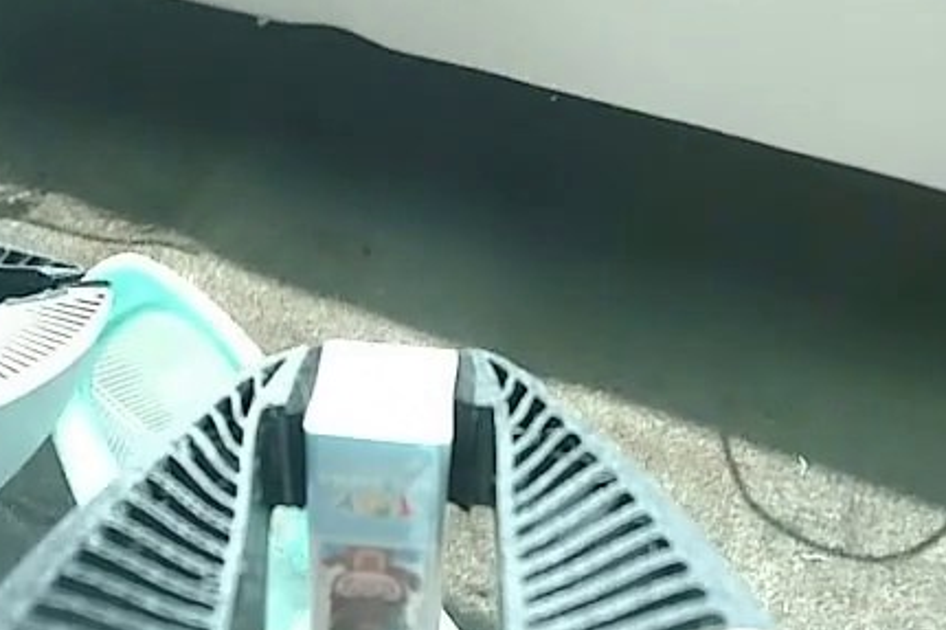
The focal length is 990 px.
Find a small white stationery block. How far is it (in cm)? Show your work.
Location: (378, 508)
Opposite edges: (307, 543), (439, 553)
Span in pixels = sqrt((439 - 307)^2 + (553 - 543)^2) = 132 px
True span ≈ 1.6 cm
Distance = focal length * true span / span in pixels = 990 * 1.6 / 132 = 12.0 cm
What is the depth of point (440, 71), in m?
0.55
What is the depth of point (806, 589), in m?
0.37
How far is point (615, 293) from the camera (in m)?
0.46
